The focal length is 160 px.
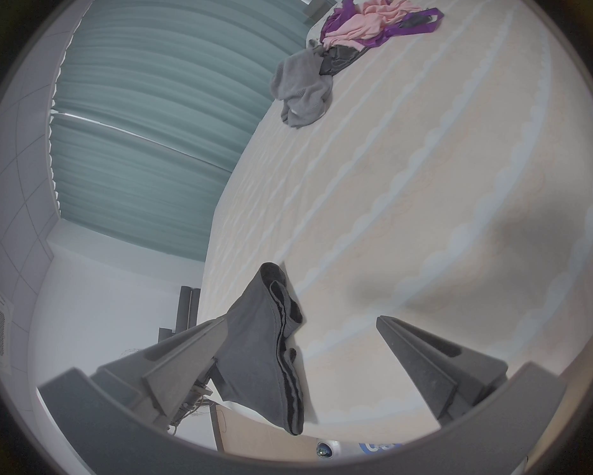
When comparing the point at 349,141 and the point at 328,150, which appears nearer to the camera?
the point at 349,141

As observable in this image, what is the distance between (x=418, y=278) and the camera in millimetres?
103

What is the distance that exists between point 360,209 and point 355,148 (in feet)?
0.296

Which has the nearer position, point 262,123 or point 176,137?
point 262,123

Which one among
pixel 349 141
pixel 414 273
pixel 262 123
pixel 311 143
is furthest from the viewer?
pixel 262 123

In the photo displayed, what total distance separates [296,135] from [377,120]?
0.239m

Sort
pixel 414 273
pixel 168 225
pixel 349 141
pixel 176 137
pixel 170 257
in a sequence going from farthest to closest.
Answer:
pixel 170 257 > pixel 168 225 > pixel 176 137 > pixel 349 141 > pixel 414 273

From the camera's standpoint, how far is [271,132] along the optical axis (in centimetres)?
59.2

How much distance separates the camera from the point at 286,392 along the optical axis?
136 mm

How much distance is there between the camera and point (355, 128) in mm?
202

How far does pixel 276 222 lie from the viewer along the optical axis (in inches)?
12.25

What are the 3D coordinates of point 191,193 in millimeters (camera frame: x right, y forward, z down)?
(-1173, 1614, -487)

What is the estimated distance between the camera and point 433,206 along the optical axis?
10.6 cm

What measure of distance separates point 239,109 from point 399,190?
1.598 metres

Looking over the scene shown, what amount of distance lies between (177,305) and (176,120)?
2.414 metres

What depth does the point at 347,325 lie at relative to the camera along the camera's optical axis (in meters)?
0.138

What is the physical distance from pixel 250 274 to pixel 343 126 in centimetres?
33.3

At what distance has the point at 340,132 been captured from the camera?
225mm

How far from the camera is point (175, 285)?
6.558ft

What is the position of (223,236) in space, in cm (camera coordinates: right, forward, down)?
(-32.7, 70.2, -0.4)

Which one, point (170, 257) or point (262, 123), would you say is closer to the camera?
point (262, 123)

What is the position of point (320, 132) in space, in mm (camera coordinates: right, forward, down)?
(44, 278, -199)

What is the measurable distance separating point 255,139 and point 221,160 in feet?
2.548
